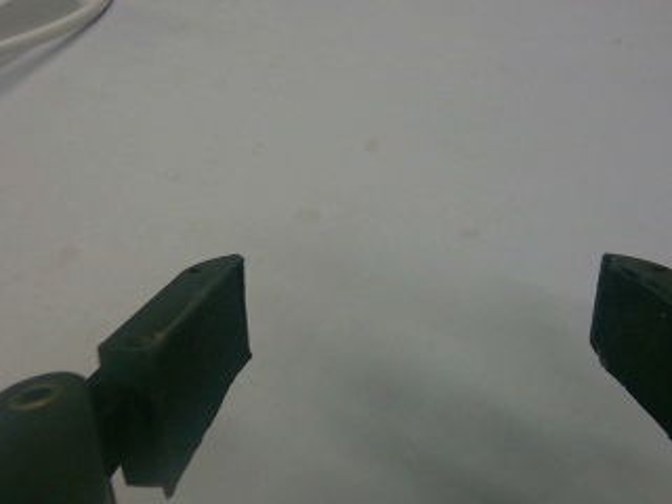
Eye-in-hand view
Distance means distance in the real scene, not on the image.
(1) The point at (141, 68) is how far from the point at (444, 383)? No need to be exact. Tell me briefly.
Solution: I'd say 22 centimeters.
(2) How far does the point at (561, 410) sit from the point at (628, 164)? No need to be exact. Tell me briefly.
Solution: That's roughly 10 centimeters.
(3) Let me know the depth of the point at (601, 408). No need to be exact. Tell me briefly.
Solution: The point at (601, 408) sits about 11 centimeters away.
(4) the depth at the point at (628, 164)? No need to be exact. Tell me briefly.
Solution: Approximately 16 centimeters.
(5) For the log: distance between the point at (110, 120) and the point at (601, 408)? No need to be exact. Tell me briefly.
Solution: Roughly 23 centimeters.
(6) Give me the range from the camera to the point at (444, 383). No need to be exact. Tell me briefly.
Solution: It's roughly 12 centimeters from the lens.
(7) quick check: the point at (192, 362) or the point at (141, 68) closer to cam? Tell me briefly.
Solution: Closer: the point at (192, 362)
